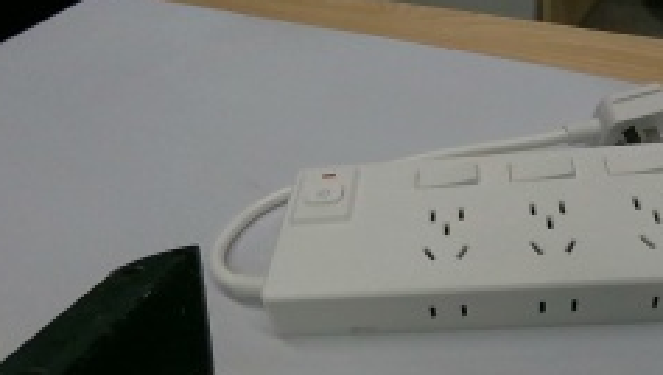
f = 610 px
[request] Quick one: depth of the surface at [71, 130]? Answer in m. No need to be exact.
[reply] ~0.45 metres.
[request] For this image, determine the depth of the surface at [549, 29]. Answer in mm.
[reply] ~466 millimetres.
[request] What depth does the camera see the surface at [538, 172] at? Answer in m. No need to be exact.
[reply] ~0.27 metres.
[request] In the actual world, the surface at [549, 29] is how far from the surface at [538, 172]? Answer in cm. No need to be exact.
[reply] ~24 centimetres.
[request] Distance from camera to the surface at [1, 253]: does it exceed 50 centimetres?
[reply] No.
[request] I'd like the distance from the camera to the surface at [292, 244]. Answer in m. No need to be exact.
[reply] ~0.27 metres.
